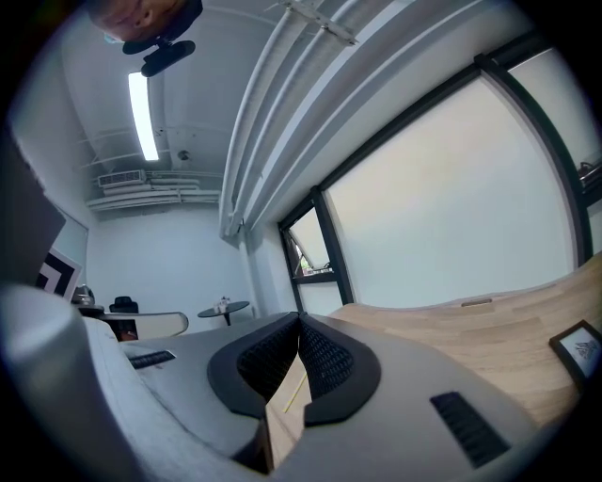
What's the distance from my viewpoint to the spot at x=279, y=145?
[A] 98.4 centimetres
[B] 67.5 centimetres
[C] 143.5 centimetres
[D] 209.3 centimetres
[A]
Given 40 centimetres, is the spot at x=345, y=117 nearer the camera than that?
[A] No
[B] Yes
[A]
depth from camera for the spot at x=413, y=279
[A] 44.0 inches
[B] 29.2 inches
[B]
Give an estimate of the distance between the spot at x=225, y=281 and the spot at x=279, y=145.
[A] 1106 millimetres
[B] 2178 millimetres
[B]
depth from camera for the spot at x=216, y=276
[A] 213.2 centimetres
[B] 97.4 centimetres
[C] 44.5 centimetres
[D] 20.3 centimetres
[A]
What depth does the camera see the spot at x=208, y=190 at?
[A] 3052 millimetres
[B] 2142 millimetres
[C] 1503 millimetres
[B]
